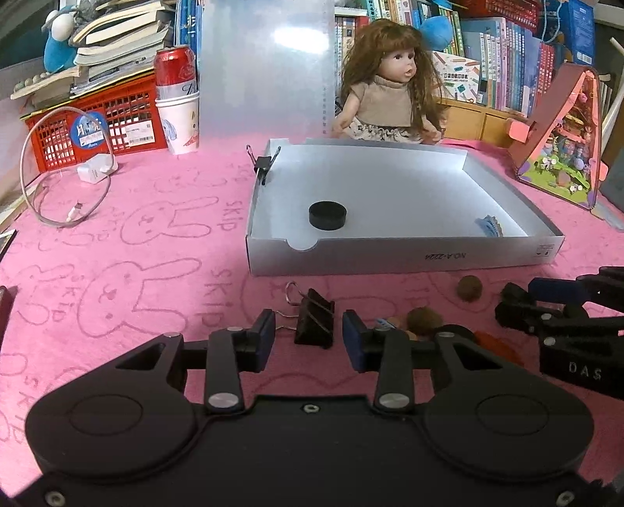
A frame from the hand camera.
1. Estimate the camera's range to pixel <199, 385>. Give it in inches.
5.4 in from the camera.
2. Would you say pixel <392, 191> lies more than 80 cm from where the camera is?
no
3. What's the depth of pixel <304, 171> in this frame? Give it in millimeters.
Around 350 mm.
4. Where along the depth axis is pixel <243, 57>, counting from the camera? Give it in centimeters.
Roughly 39.2 cm.
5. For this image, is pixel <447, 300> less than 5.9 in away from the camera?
no
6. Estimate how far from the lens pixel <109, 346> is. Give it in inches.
That's 6.0 in.
